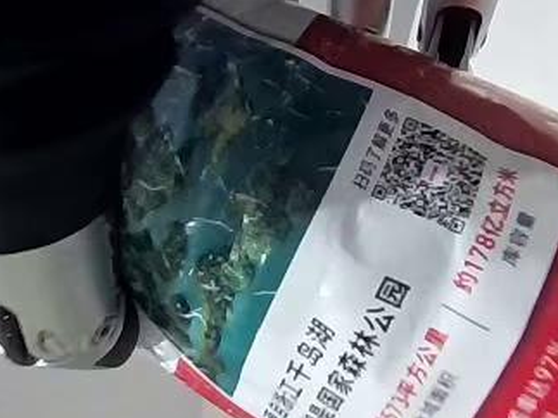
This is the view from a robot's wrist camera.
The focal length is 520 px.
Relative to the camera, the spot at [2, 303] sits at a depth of 0.074 meters.
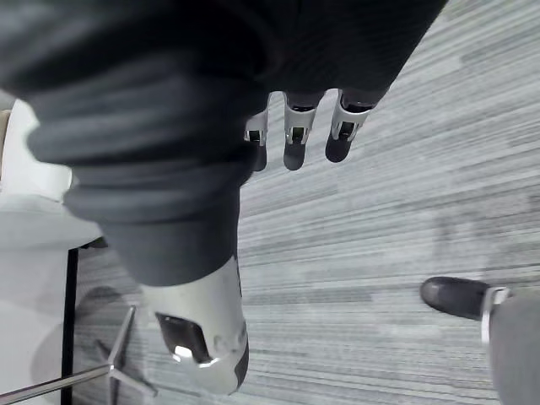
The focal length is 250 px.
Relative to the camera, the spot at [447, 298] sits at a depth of 0.451 meters.
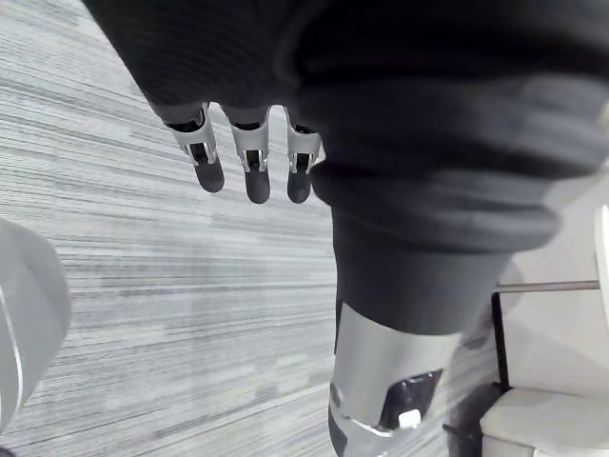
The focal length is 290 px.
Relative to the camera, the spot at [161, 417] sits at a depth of 0.546 meters.
